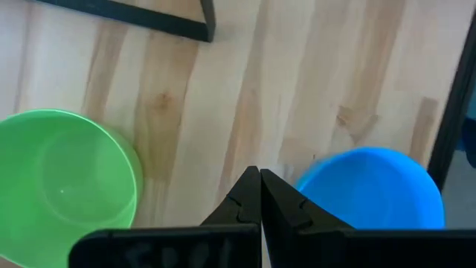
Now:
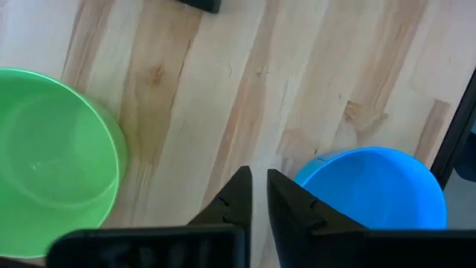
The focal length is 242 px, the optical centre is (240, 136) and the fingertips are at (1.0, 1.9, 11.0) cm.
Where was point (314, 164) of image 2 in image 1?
[313, 168]
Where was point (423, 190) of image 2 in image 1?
[418, 187]
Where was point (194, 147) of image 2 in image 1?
[202, 163]
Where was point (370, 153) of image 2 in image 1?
[364, 154]
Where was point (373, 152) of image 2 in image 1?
[368, 152]
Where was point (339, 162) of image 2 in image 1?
[335, 164]
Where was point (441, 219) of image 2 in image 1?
[439, 218]
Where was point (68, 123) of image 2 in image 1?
[89, 151]
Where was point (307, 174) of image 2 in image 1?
[305, 178]
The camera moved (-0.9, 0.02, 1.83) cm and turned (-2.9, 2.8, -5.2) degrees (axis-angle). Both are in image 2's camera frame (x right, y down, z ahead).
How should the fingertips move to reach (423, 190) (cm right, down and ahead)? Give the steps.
Same point in image 1: (418, 187)
Lens distortion: small
With the camera's turn undone = (418, 187) rotated by (2.9, -2.8, 5.2) degrees = (394, 188)
Parallax in x = 394 - 423 = -29 px
Pixels from centre = 394 - 240 = 154 px
Depth = (focal length * move right - pixels from centre * move ahead) / parallax = (242 * (-0.9) - 154 * 1.83) / (-29) = (-217.8 - 281.82) / (-29) = -499.62 / (-29) = 17.2 cm
Right of the camera ≈ 13.2 cm
Down from the camera ≈ 3.9 cm
Offset = (right, down, depth) - fingertips = (13.2, 3.9, 17.2) - (1.0, 1.9, 11.0) = (12.2, 2.0, 6.2) cm
Would the fingertips close on that exact spot? no
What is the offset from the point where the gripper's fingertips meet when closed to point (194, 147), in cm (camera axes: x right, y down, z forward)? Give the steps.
Same point in image 1: (202, 163)
Lens distortion: small
With the camera's turn undone = (202, 163) rotated by (2.9, -2.8, 5.2) degrees = (188, 147)
Parallax in x = 188 - 194 = -6 px, too small to triangulate
Estimated depth ≈ 19.6 cm
Right of the camera = (x - centre x) * depth / focal length = (194 - 240) * 19.6 / 242 = -3.7 cm
Down from the camera = (y - centre y) * depth / focal length = (147 - 136) * 19.6 / 242 = 0.9 cm
Offset = (right, down, depth) - fingertips = (-3.7, 0.9, 19.6) - (1.0, 1.9, 11.0) = (-4.7, -1.0, 8.6) cm
Would the fingertips close on that exact spot? no
